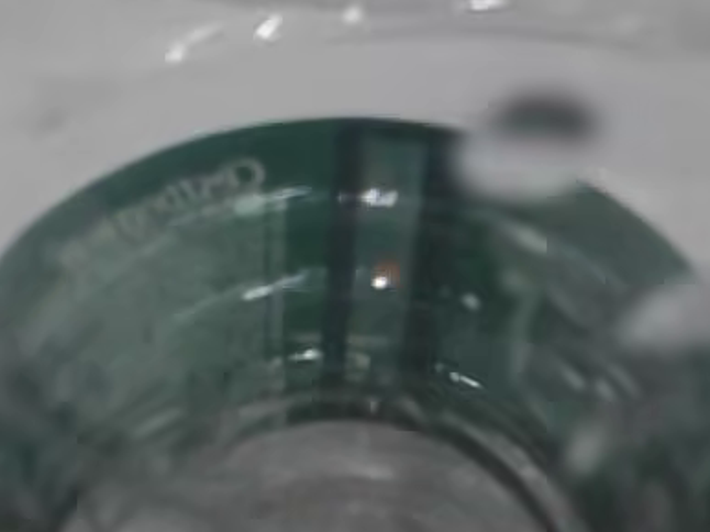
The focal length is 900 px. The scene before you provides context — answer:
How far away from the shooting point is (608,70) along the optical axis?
319mm

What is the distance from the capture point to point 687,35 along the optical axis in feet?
1.11

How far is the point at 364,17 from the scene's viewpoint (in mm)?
346

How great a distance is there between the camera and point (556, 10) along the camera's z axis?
0.34 m

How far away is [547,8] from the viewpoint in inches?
13.32
